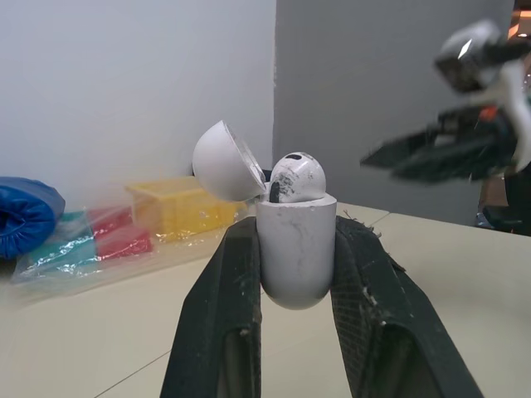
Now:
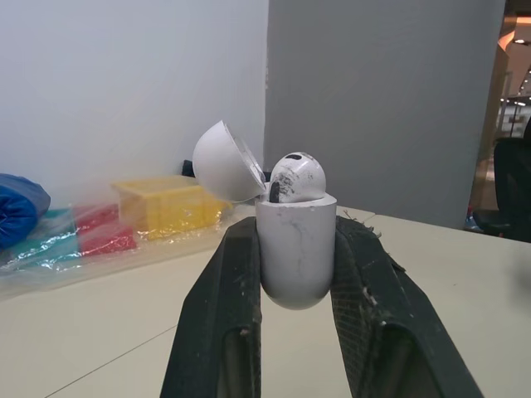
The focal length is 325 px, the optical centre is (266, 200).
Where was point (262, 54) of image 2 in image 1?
[269, 53]
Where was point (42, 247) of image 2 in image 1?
[61, 252]
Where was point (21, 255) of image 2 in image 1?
[40, 260]
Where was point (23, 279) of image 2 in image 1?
[45, 284]
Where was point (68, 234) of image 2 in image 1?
[86, 238]
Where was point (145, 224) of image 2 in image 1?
[163, 226]
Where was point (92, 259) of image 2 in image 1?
[112, 263]
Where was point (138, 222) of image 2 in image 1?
[155, 225]
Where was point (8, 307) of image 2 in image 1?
[34, 313]
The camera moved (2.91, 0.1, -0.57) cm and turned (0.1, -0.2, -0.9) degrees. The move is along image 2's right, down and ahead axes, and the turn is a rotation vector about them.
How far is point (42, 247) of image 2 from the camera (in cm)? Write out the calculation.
Same point in image 1: (61, 252)
Lens distortion: small
Without the rotation = (61, 252) rotated by (-0.1, 0.2, 0.9) degrees = (62, 249)
Parallax in x = 62 - 42 = 20 px
Pixels from centre = 62 - 266 = -204 px
Depth = (focal length × move right - pixels from centre × move ahead) / parallax = (325 × 2.91 - (-204) × (-0.57)) / 20 = (945.75 - 116.28) / 20 = 829.47 / 20 = 41.5 cm
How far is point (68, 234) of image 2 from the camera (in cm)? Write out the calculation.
Same point in image 1: (86, 238)
Lens distortion: small
Without the rotation = (86, 238) rotated by (-0.1, 0.2, 0.9) degrees = (87, 236)
Parallax in x = 87 - 68 = 19 px
Pixels from centre = 87 - 266 = -179 px
Depth = (focal length × move right - pixels from centre × move ahead) / parallax = (325 × 2.91 - (-179) × (-0.57)) / 19 = (945.75 - 102.03) / 19 = 843.72 / 19 = 44.4 cm
